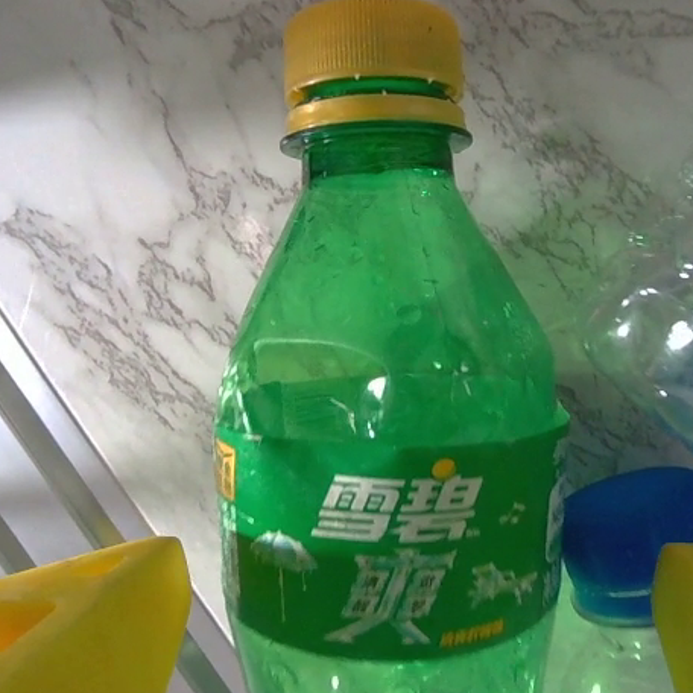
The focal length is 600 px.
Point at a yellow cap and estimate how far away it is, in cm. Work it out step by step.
Location: (365, 35)
Opposite edges: (284, 64), (461, 60)
Size in the image = √((461 - 284)² + (64 - 60)²) = 177 px
True size ≈ 2.9 cm
Distance = focal length · true size / size in the image = 600 · 2.9 / 177 = 9.8 cm
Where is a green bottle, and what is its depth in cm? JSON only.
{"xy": [392, 420], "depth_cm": 8.2}
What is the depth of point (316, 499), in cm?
8.2
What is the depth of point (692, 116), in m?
0.12
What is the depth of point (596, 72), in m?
0.12
